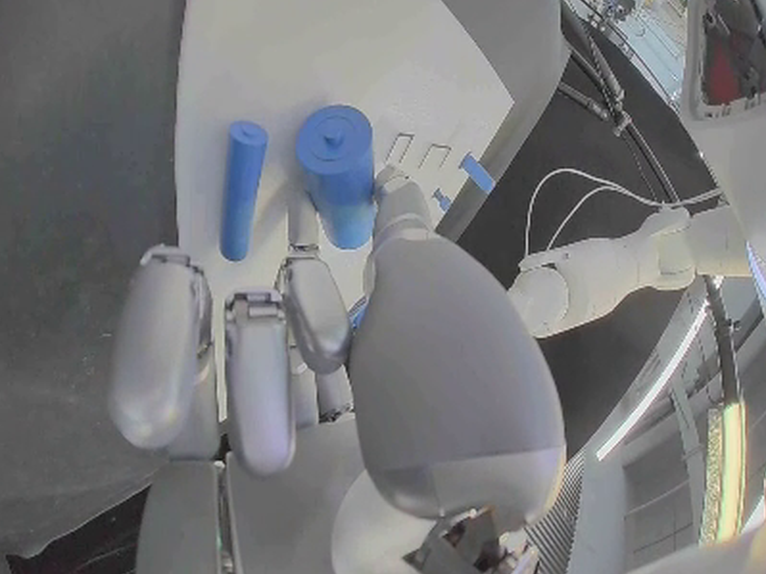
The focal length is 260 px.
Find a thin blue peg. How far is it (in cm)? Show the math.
Location: (244, 187)
Opposite edges: (236, 260), (249, 123)
Apparent size = √((249 - 236)² + (260 - 123)²) = 138 px
Real size ≈ 4.8 cm
Distance = focal length · real size / apparent size = 260 · 4.8 / 138 = 9.0 cm
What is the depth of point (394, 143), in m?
0.155
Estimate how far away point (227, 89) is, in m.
0.073
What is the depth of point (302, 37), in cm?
7.9
